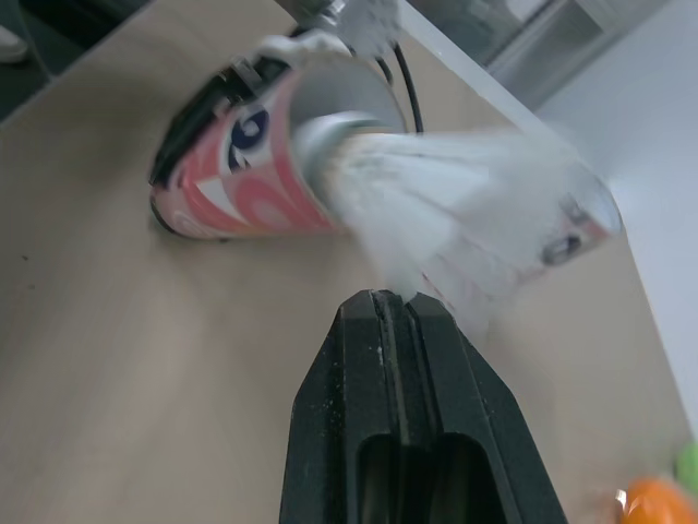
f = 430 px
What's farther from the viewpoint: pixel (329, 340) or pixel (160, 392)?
Pixel (160, 392)
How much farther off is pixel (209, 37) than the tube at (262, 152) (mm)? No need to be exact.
About 189 millimetres
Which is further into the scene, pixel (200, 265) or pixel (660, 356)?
Pixel (660, 356)
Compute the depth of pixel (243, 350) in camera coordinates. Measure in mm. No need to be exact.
About 240 millimetres
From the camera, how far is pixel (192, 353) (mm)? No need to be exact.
About 223 millimetres
